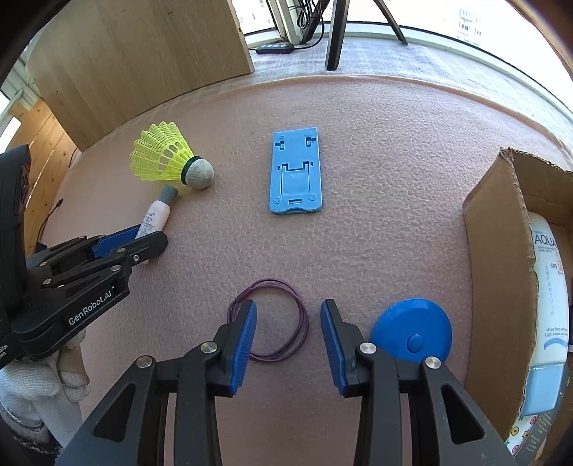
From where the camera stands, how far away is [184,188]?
0.186 meters

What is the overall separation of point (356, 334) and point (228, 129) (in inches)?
8.43

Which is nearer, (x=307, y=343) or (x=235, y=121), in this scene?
(x=307, y=343)

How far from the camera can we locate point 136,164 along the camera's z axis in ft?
0.486

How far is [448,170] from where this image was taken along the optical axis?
13.2 cm

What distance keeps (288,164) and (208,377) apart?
145 mm

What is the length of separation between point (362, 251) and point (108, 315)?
245 mm

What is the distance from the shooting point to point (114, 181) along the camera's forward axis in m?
0.236

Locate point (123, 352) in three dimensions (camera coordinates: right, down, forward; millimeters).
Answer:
(-155, 98, 149)

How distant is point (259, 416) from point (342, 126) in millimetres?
230

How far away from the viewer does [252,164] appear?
173 mm

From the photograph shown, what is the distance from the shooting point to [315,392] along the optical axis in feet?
0.366

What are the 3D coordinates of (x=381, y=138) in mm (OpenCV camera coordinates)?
(77, -90, 153)

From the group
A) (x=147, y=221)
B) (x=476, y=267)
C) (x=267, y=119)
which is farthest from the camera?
(x=267, y=119)

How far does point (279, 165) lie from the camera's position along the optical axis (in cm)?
15.9

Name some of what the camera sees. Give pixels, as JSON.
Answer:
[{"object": "cardboard box", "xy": [501, 286]}]

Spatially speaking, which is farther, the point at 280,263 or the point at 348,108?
the point at 348,108

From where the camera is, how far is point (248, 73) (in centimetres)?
24.0
